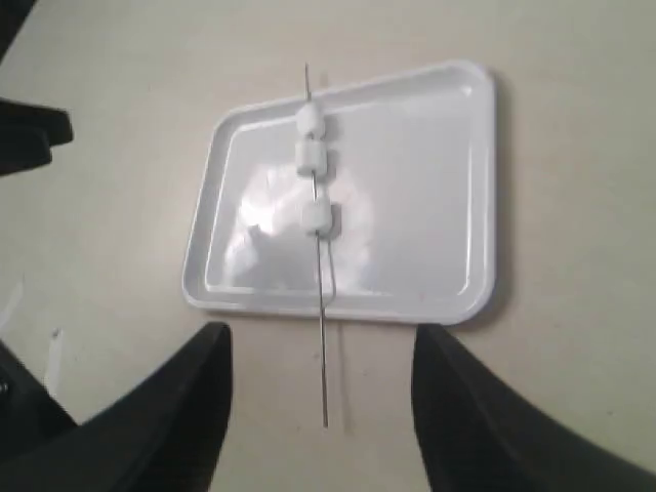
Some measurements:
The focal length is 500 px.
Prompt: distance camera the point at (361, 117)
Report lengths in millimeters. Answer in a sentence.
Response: In this image, the depth of the point at (361, 117) is roughly 398 millimeters.

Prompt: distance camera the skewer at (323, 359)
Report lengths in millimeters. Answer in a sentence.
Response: In this image, the depth of the skewer at (323, 359) is roughly 348 millimeters.

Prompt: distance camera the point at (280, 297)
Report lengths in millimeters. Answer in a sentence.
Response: In this image, the depth of the point at (280, 297) is roughly 380 millimeters.

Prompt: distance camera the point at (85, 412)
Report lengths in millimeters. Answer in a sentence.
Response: In this image, the depth of the point at (85, 412) is roughly 453 millimeters.

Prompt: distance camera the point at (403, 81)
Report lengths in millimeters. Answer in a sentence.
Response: In this image, the depth of the point at (403, 81) is roughly 382 millimeters.

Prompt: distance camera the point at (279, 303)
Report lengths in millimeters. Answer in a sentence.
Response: In this image, the depth of the point at (279, 303) is roughly 376 millimeters.

